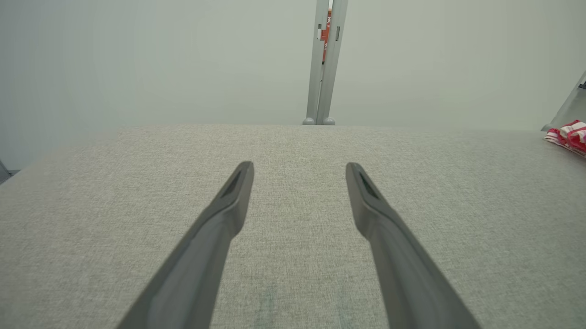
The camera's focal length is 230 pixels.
1. From this vantage point, how far off is the point at <367, 254>, in cm? No need to be exact. Don't use digits.
eighteen centimetres
2. Check if the grey upright post at <323, 69> is closer to camera than the point at <447, 316>.
nope
3. Tell me how far into the scene the point at <509, 276> sits, measured from the camera. [cm] No need to be exact. Don't use digits.
seventeen centimetres
4. What's the spatial distance between the point at <158, 236> and the grey upright post at <323, 69>, in cm? No need to be exact. Don't use digits.
fifty-nine centimetres
